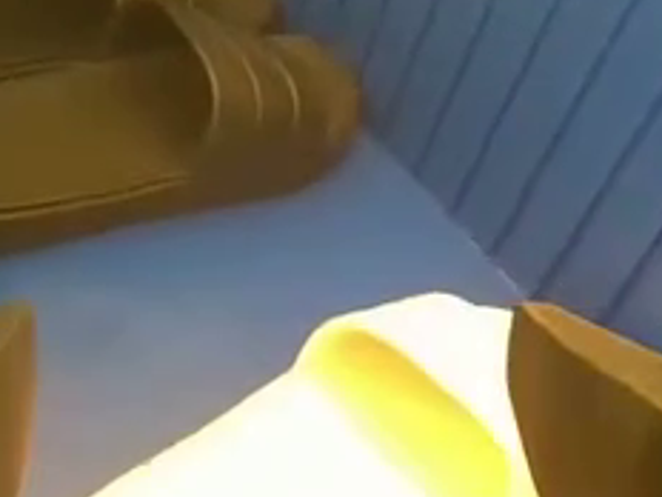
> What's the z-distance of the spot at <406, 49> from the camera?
~48.4 cm.
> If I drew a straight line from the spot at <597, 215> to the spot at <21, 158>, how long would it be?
~25.5 cm.
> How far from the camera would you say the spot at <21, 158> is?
~39.3 cm.
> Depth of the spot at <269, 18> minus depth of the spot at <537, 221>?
~7.8 cm.
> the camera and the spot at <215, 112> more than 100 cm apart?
No.
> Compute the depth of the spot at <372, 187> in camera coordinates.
~49.1 cm.
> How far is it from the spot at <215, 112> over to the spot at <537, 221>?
~15.9 cm.
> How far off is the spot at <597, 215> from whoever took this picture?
~42.4 cm.
